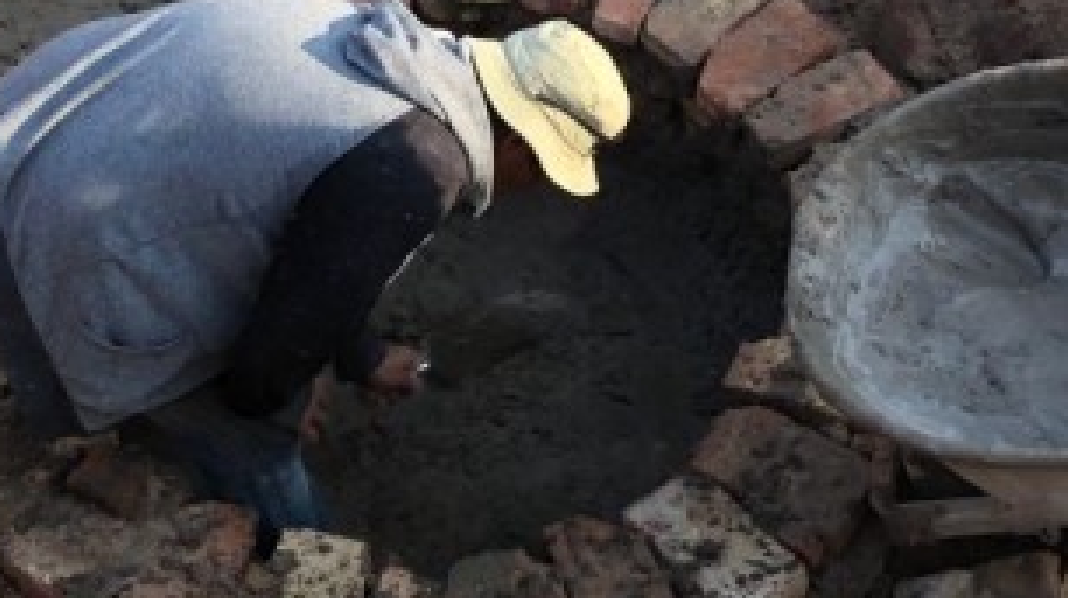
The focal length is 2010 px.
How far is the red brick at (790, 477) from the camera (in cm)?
355.0
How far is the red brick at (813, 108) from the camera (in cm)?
405.1
